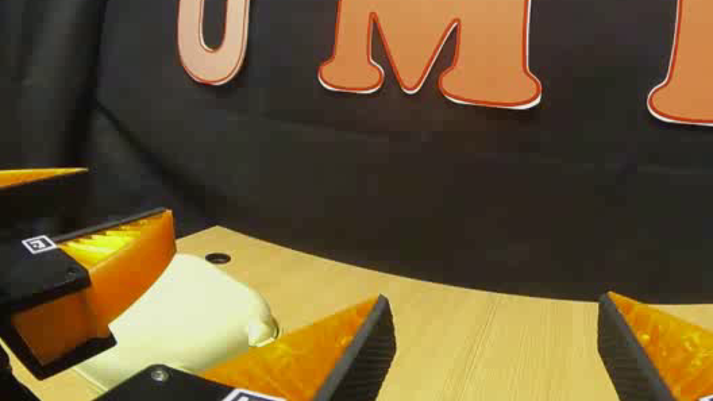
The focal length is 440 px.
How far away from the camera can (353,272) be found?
805 mm

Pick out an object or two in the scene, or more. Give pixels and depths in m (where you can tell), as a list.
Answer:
- bench [512,369]: 0.527 m
- cream suitcase [189,315]

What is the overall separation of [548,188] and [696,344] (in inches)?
20.83

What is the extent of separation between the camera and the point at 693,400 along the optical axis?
0.069m

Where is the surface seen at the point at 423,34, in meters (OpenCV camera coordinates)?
(0.087, -0.265, 0.568)

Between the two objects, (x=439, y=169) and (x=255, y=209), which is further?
(x=255, y=209)

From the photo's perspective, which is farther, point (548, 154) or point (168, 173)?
point (168, 173)

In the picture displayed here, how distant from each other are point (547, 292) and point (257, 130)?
0.601m

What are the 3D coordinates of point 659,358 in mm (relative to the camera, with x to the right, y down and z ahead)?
(76, 55, 92)

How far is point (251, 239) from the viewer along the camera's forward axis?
3.000ft

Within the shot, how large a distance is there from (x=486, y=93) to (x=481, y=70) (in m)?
0.037

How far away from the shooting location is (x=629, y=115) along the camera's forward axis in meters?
0.480

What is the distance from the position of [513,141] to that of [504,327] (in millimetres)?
327

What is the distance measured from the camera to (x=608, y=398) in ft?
1.422

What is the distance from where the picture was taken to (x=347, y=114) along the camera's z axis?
684mm

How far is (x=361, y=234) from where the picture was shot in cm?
78.0

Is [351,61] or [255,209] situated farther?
[255,209]

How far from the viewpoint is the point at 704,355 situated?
8.4 cm
